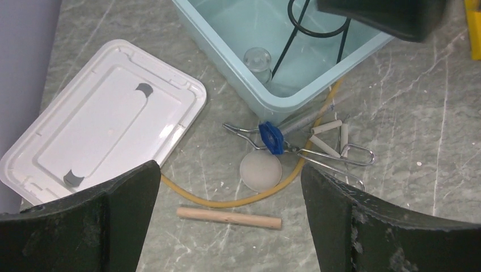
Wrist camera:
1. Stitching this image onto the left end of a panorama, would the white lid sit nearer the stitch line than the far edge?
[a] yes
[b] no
b
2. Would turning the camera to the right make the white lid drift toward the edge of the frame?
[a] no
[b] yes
b
